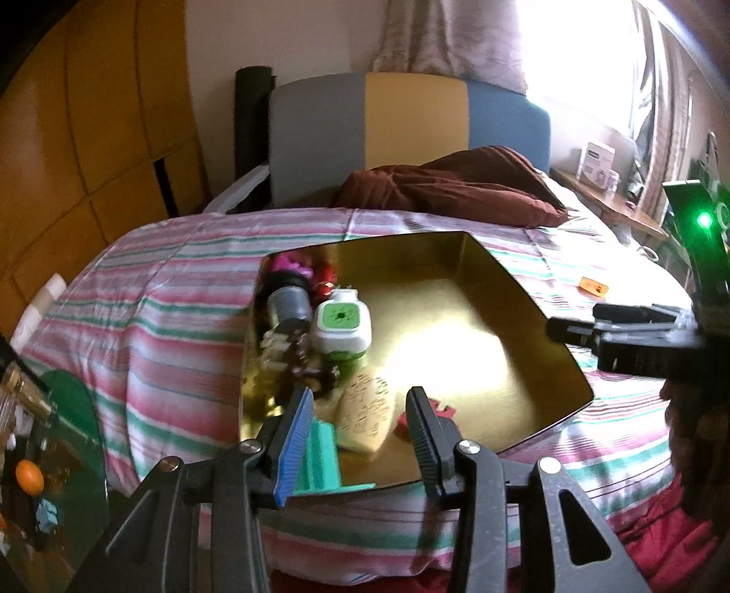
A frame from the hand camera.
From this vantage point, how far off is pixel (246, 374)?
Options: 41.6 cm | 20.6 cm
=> 20.6 cm
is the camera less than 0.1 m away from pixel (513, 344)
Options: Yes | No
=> No
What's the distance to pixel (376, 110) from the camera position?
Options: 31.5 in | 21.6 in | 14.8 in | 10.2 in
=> 31.5 in
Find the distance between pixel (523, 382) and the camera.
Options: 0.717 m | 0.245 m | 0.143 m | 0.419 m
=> 0.245 m
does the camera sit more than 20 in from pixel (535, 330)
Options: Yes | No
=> No
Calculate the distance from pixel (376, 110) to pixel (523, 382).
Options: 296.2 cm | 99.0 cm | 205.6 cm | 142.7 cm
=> 99.0 cm
